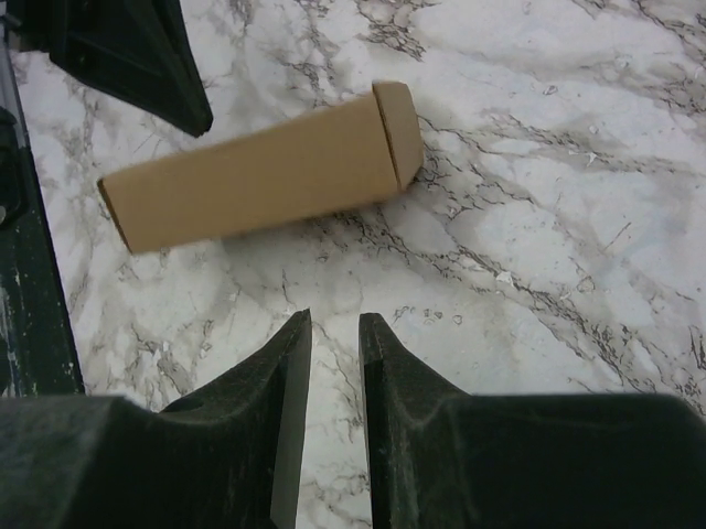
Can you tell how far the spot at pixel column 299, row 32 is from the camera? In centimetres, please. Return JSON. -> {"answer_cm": 40.3}
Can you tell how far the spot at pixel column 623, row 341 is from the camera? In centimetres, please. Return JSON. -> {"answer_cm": 22.2}
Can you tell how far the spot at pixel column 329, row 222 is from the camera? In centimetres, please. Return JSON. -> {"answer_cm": 31.7}
